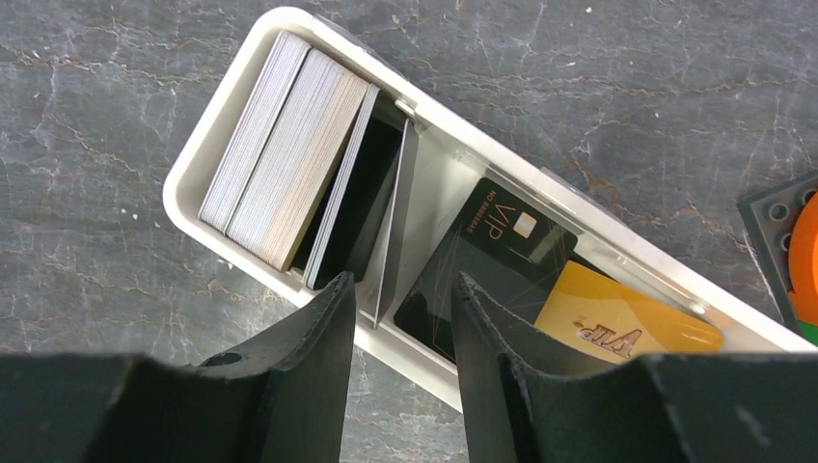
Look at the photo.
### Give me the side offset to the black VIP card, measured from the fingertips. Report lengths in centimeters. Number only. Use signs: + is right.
4.9

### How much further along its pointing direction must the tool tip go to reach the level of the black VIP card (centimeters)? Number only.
4.1

